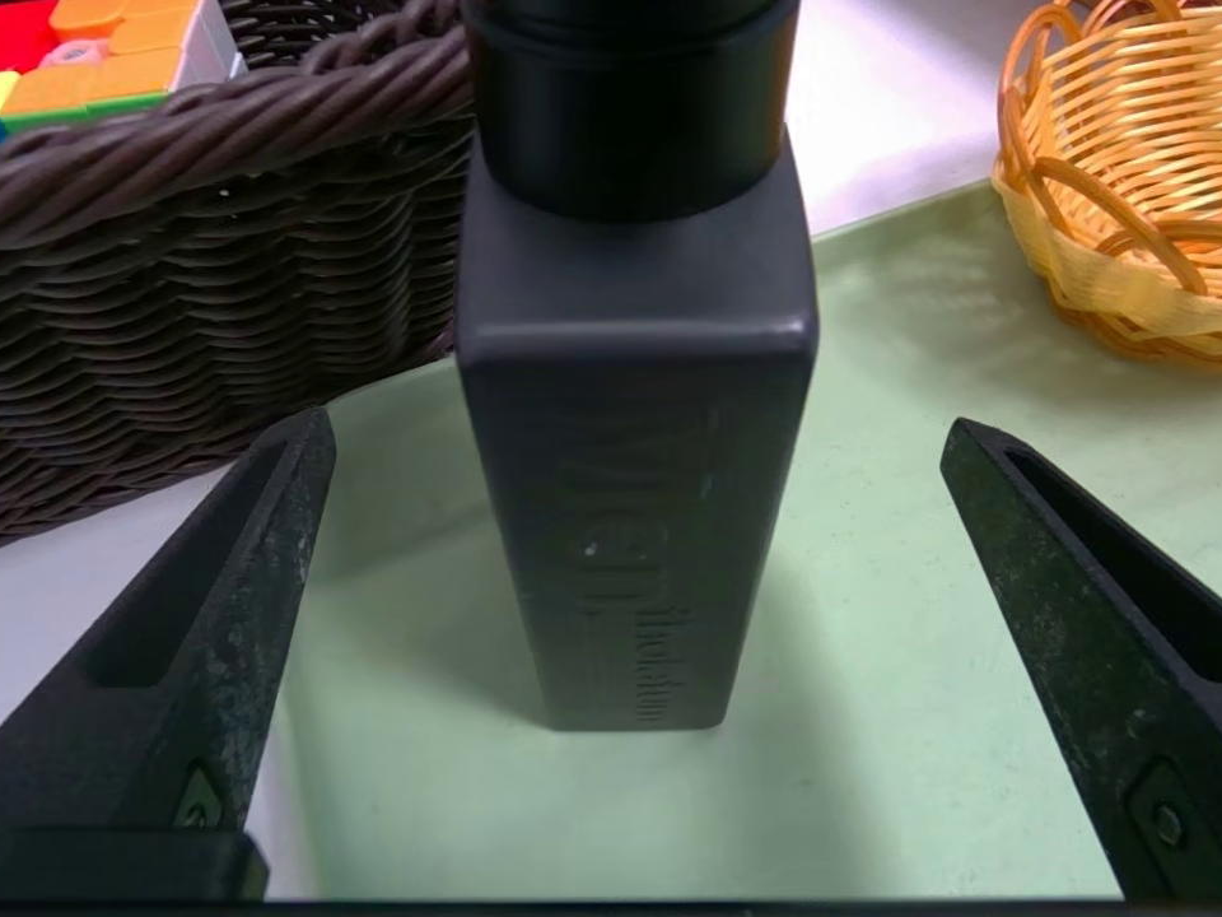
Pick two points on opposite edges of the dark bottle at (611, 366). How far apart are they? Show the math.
Actual size ≈ 3.1 cm
Opposite edges: (457, 366), (814, 366)
Size in the image = 814 − 457 = 357 px
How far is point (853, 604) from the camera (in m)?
0.165
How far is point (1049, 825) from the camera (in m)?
0.137
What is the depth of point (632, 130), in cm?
7.0
